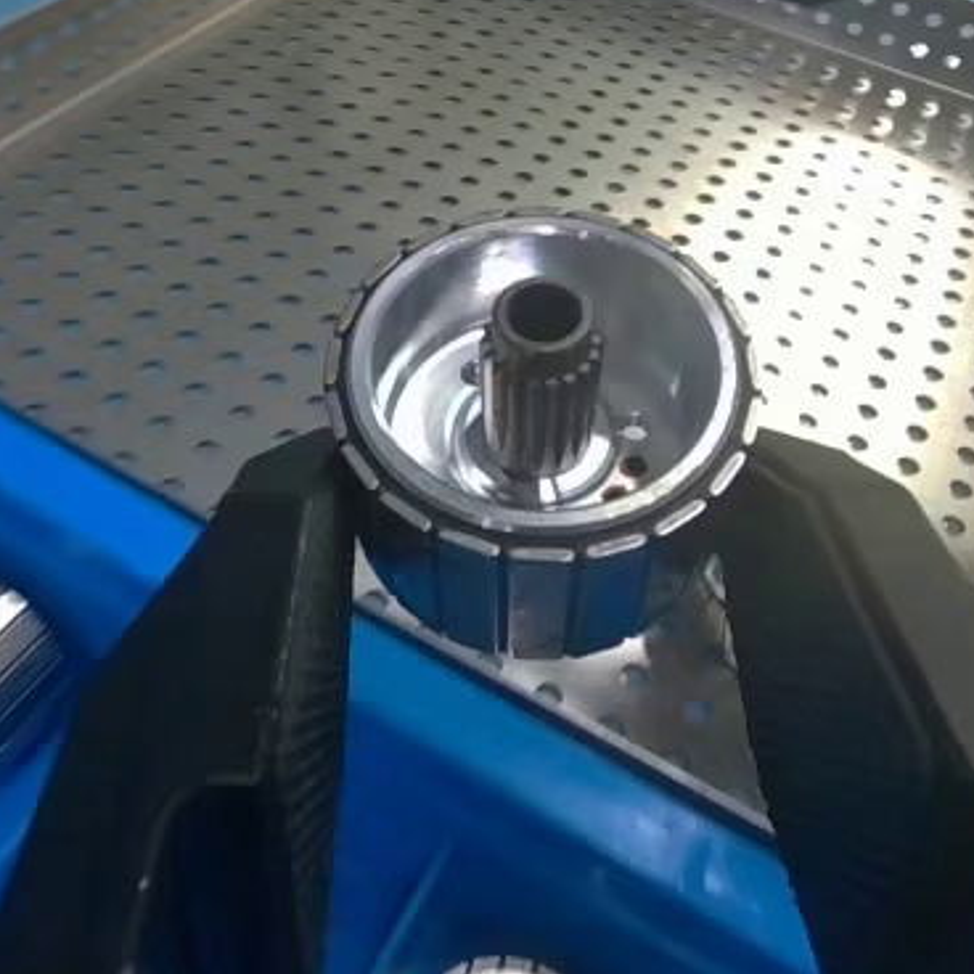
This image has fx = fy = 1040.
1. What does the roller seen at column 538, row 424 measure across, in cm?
3.5 centimetres
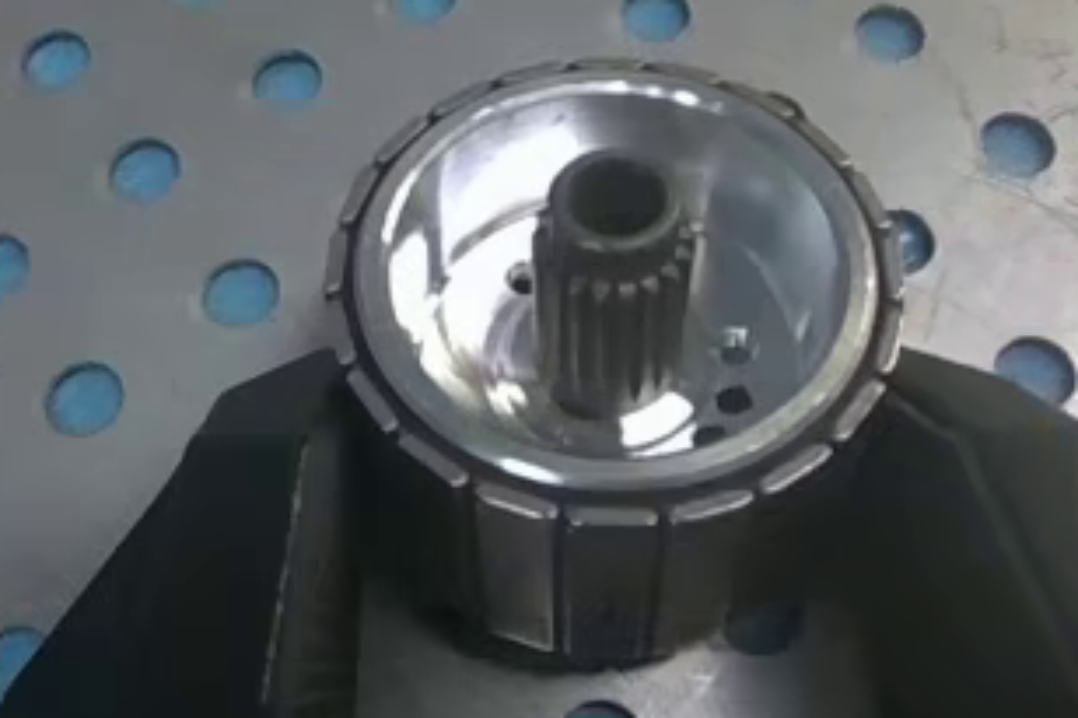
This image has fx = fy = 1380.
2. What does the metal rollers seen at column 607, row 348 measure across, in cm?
3.8 centimetres
